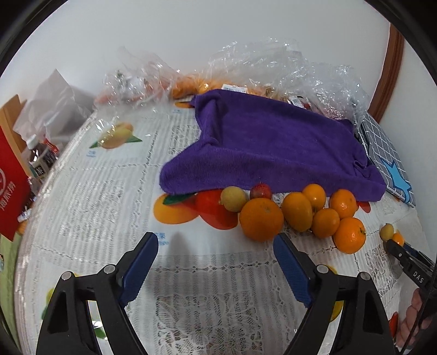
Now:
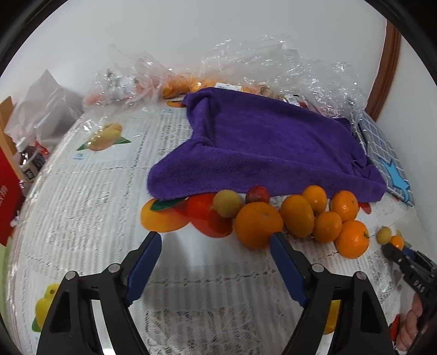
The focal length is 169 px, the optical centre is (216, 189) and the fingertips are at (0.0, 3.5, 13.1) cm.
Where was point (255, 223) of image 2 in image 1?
[258, 218]
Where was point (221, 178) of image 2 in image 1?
[228, 176]
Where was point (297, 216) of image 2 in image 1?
[297, 212]
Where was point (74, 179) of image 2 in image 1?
[88, 175]
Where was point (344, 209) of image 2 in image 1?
[342, 207]
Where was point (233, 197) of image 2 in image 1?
[238, 193]
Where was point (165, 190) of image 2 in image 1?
[177, 186]
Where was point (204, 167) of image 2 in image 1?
[212, 165]
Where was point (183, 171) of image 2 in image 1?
[193, 169]
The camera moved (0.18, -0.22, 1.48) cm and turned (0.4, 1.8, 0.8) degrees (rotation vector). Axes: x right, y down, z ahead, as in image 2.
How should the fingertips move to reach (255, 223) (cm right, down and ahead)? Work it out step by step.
Same point in image 1: (258, 218)
Lens distortion: small
Without the rotation = (258, 218) rotated by (-0.4, -1.8, -0.8) degrees = (253, 218)
Shift in y = 218 - 223 = -5 px, too small to triangulate
Depth ≈ 12.1 cm
Right of the camera ≈ 3.0 cm
Down from the camera ≈ 2.6 cm
Offset = (right, down, depth) - fingertips = (3.0, 2.6, 12.1) - (0.0, 3.5, 13.1) = (3.0, -0.9, -1.0) cm
Between the fingers? maybe
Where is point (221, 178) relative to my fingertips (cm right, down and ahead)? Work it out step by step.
Same point in image 1: (228, 176)
Lens distortion: small
Without the rotation = (228, 176) rotated by (-0.4, -1.8, -0.8) degrees = (222, 177)
Shift in x = 222 - 221 = 1 px, too small to triangulate
Depth ≈ 15.9 cm
Right of the camera = (x - centre x) · depth / focal length = (221 - 216) · 15.9 / 169 = 0.5 cm
Down from the camera = (y - centre y) · depth / focal length = (178 - 189) · 15.9 / 169 = -1.0 cm
Offset = (right, down, depth) - fingertips = (0.5, -1.0, 15.9) - (0.0, 3.5, 13.1) = (0.5, -4.5, 2.8) cm
Between the fingers? no
